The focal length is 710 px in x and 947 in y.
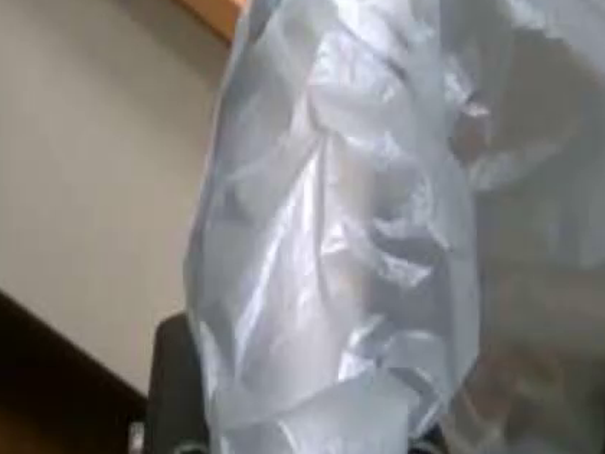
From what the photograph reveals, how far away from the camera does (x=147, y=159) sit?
332 mm

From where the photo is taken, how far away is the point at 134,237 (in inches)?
13.53

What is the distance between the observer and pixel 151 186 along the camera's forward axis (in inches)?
13.24

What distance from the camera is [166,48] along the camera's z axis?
0.316 meters

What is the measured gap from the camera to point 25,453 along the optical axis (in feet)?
1.904

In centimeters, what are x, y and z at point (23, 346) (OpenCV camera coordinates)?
(-27.5, 8.8, 66.2)

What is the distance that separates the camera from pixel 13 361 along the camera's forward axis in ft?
2.110

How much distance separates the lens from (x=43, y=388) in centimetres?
64.7

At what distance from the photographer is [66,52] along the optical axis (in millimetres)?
315

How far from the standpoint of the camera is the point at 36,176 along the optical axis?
0.331m
